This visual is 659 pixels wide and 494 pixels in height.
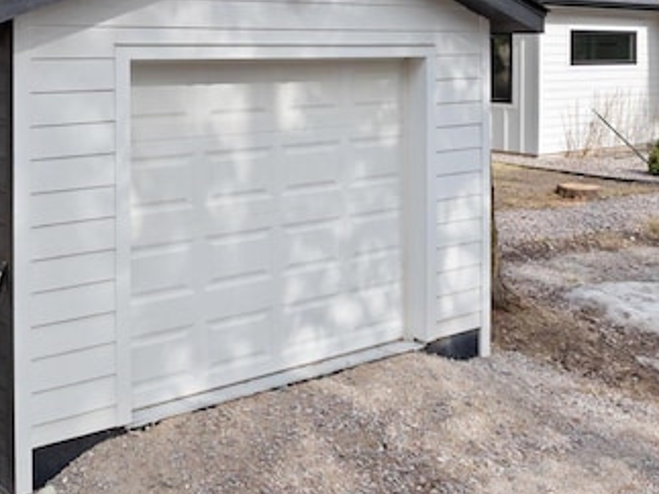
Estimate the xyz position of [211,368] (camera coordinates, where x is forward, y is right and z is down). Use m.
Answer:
(5.36, -0.64, 0.66)

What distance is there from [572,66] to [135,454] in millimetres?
13884

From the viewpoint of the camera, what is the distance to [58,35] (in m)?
4.35

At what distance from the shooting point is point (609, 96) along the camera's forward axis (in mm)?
17475

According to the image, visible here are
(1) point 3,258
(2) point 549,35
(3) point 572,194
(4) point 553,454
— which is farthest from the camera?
(2) point 549,35

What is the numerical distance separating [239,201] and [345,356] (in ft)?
4.06

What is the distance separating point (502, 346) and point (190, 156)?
2.89 m

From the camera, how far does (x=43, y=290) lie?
14.6ft

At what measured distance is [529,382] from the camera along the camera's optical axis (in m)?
6.16

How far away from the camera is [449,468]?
497 centimetres

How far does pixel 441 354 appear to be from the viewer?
6.24 metres

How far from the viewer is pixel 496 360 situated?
650cm

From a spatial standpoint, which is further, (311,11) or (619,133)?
(619,133)

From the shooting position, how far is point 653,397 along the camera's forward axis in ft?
20.5

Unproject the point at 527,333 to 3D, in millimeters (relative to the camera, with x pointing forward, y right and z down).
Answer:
(7194, 1456, 632)

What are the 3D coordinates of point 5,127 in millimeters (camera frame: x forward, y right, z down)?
(4315, -1444, -533)

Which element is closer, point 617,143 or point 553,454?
point 553,454

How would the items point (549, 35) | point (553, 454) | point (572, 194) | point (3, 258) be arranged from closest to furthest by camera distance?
point (3, 258) → point (553, 454) → point (572, 194) → point (549, 35)

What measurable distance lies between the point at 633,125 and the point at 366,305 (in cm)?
1342

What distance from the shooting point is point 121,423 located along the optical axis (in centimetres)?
483

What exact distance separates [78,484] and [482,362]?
283 cm

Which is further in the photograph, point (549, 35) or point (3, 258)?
point (549, 35)

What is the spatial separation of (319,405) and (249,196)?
120 cm
